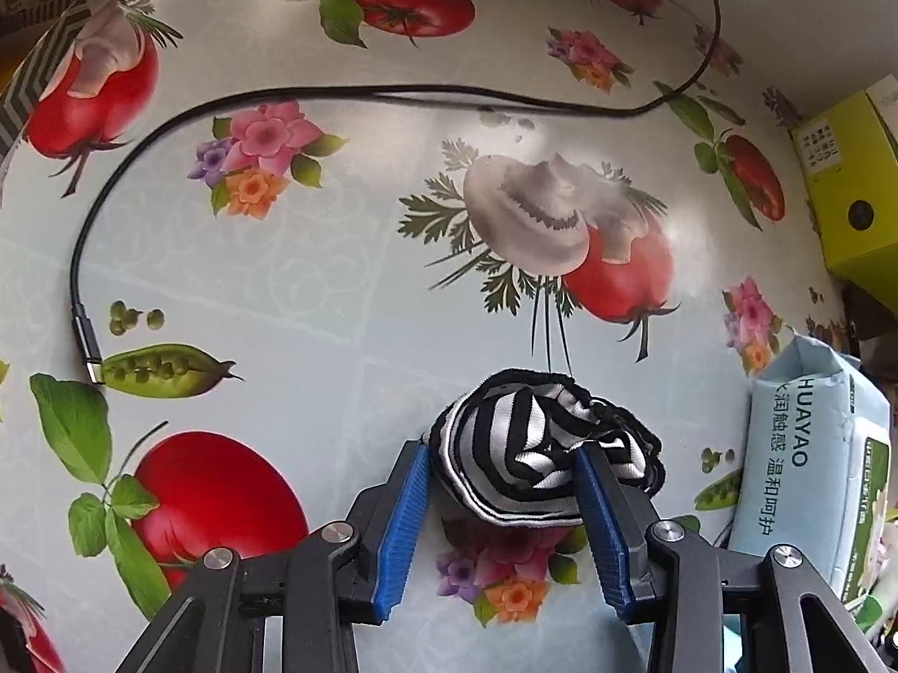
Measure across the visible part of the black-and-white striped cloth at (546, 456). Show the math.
Actual size ≈ 4.6 cm
Endpoints: (546, 373), (546, 526)
Size in pixels = 526 - 373 = 153 px
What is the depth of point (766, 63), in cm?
25.4
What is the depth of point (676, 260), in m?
0.183
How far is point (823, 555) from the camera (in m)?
0.119
